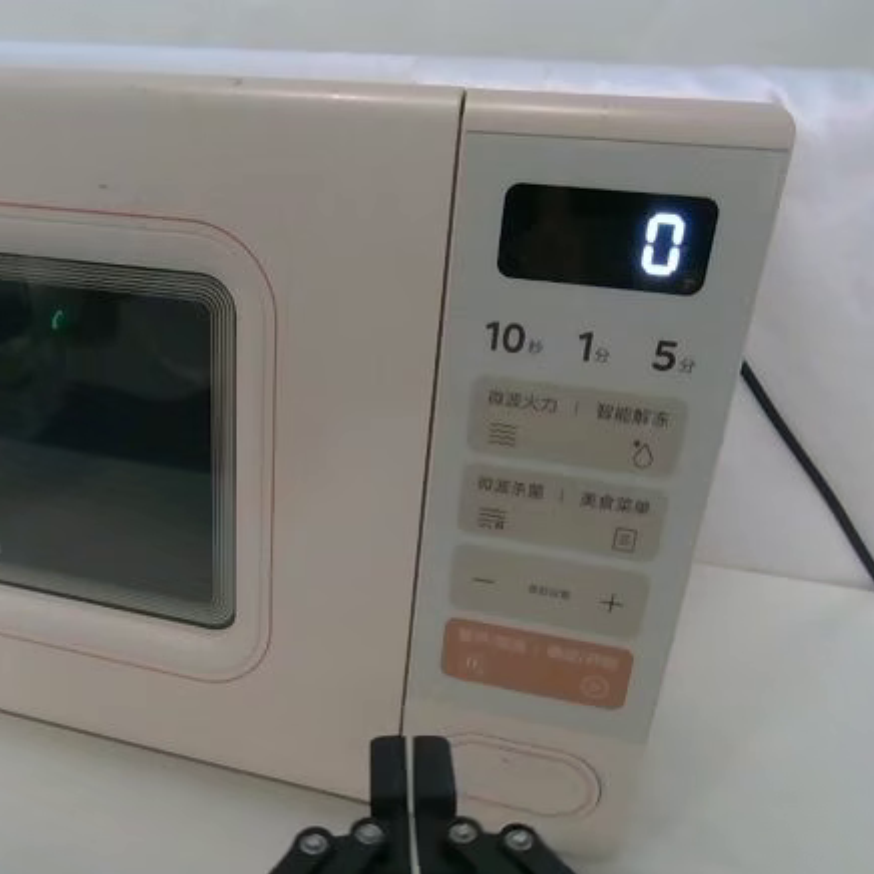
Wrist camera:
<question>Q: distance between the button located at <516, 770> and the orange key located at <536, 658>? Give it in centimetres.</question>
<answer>4.6 centimetres.</answer>
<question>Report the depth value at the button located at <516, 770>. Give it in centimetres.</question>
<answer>26.5 centimetres.</answer>
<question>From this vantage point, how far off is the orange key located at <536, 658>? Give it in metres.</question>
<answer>0.248 metres.</answer>
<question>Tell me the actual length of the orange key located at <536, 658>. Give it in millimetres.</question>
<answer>58 millimetres.</answer>
